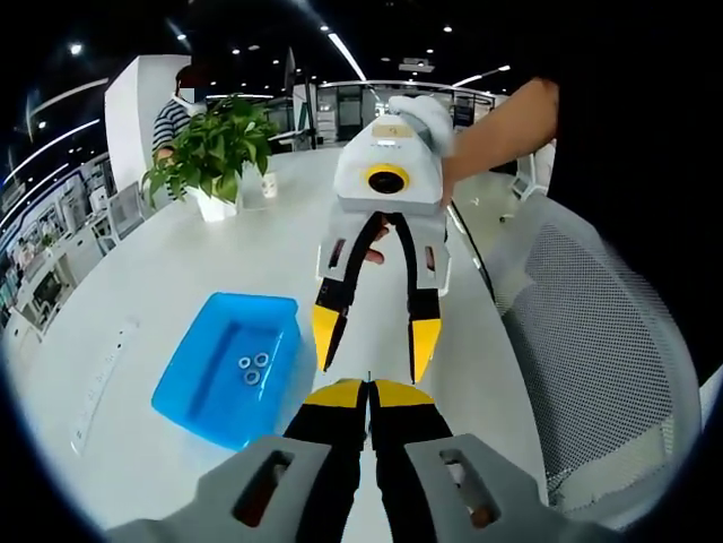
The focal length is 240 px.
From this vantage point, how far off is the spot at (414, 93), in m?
4.609 m
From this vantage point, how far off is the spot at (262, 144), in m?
0.489 m
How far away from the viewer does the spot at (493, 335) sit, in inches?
10.3 in
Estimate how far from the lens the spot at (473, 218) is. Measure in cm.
232.7 cm
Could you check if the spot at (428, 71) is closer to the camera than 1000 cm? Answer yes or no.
yes
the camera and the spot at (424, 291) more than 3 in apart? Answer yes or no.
yes
